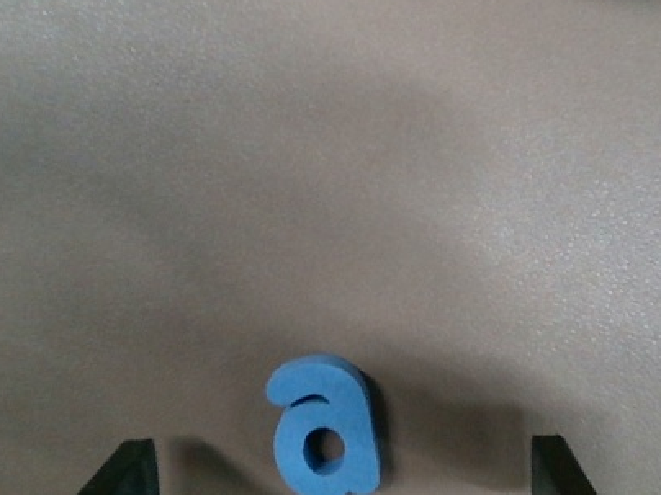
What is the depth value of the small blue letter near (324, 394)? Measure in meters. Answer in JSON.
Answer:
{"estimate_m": 0.15}
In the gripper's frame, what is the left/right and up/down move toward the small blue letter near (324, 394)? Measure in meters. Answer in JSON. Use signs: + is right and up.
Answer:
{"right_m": 0.00, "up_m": 0.02}
